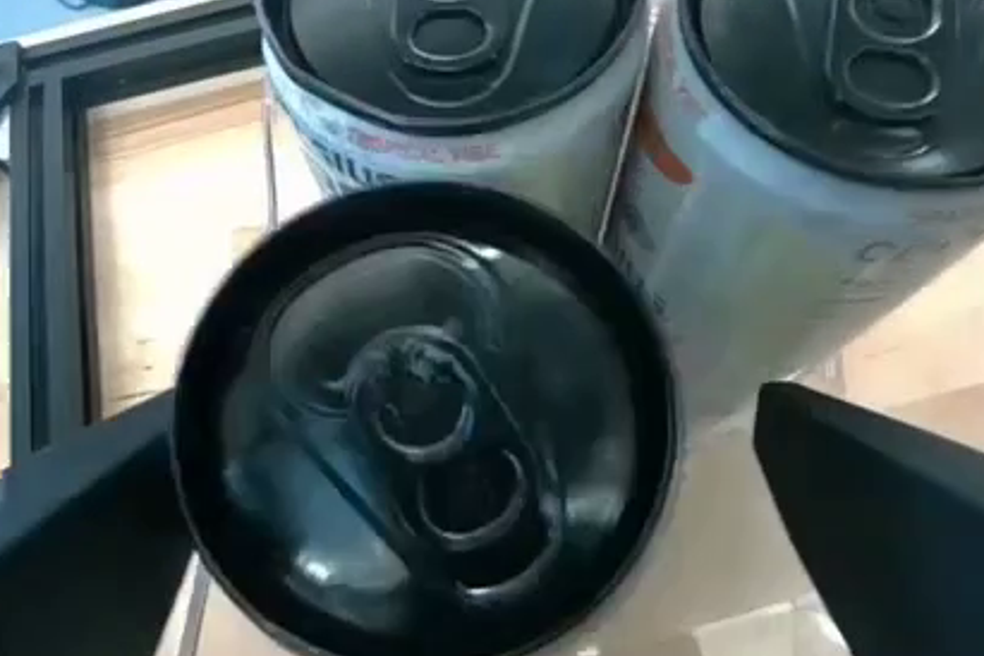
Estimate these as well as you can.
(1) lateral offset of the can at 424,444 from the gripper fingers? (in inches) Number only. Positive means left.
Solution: +0.4
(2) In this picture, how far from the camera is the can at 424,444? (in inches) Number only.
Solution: 3.2
